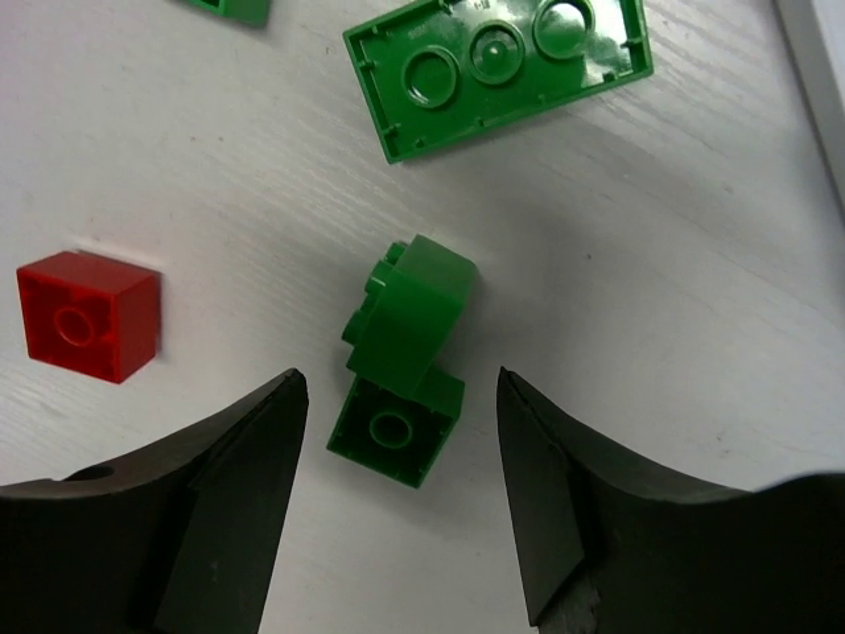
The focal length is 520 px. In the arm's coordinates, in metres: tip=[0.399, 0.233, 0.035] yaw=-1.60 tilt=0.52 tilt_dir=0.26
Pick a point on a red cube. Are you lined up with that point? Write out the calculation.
Red cube: at (89, 316)
Where the gripper would land: (400, 382)
Offset right in the image ≈ -0.096 m
Offset up in the image ≈ 0.015 m
Image right, in the arm's axes = (cos(yaw), sin(yaw)) = (cos(-1.60), sin(-1.60)) = (-0.029, -1.000)
Image up, in the arm's axes = (-sin(yaw), cos(yaw)) = (1.000, -0.029)
Move = offset right × image right + offset up × image up = -0.096 × (-0.029, -1.000) + 0.015 × (1.000, -0.029) = (0.018, 0.096) m
New position = tip + move = (0.399, 0.233) + (0.018, 0.096) = (0.417, 0.329) m
Length of the move = √(0.018² + 0.096²) = 0.098 m
Lined up (within 0.02 m)? 0.098 ≥ 0.02, so no
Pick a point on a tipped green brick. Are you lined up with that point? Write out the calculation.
Tipped green brick: at (412, 313)
Where the gripper would land: (400, 382)
Offset right in the image ≈ 0.006 m
Offset up in the image ≈ 0.027 m
Image right, in the arm's axes = (cos(yaw), sin(yaw)) = (cos(-1.60), sin(-1.60)) = (-0.029, -1.000)
Image up, in the arm's axes = (-sin(yaw), cos(yaw)) = (1.000, -0.029)
Move = offset right × image right + offset up × image up = 0.006 × (-0.029, -1.000) + 0.027 × (1.000, -0.029) = (0.027, -0.007) m
New position = tip + move = (0.399, 0.233) + (0.027, -0.007) = (0.426, 0.226) m
Length of the move = √(0.027² + (-0.007)²) = 0.028 m
Lined up (within 0.02 m)? 0.028 ≥ 0.02, so no
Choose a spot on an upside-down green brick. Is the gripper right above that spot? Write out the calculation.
Upside-down green brick: at (501, 65)
Where the gripper would land: (400, 382)
Offset right in the image ≈ 0.024 m
Offset up in the image ≈ 0.083 m
Image right, in the arm's axes = (cos(yaw), sin(yaw)) = (cos(-1.60), sin(-1.60)) = (-0.029, -1.000)
Image up, in the arm's axes = (-sin(yaw), cos(yaw)) = (1.000, -0.029)
Move = offset right × image right + offset up × image up = 0.024 × (-0.029, -1.000) + 0.083 × (1.000, -0.029) = (0.082, -0.026) m
New position = tip + move = (0.399, 0.233) + (0.082, -0.026) = (0.481, 0.207) m
Length of the move = √(0.082² + (-0.026)²) = 0.086 m
Lined up (within 0.02 m)? 0.086 ≥ 0.02, so no
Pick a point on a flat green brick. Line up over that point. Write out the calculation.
Flat green brick: at (396, 425)
Where the gripper would land: (400, 382)
Offset right in the image ≈ -0.002 m
Offset up in the image ≈ -0.015 m
Image right, in the arm's axes = (cos(yaw), sin(yaw)) = (cos(-1.60), sin(-1.60)) = (-0.029, -1.000)
Image up, in the arm's axes = (-sin(yaw), cos(yaw)) = (1.000, -0.029)
Move = offset right × image right + offset up × image up = -0.002 × (-0.029, -1.000) + (-0.015) × (1.000, -0.029) = (-0.015, 0.002) m
New position = tip + move = (0.399, 0.233) + (-0.015, 0.002) = (0.384, 0.235) m
Length of the move = √((-0.015)² + 0.002²) = 0.015 m
Lined up to begin with (within 0.02 m)? 0.015 < 0.02, so yes
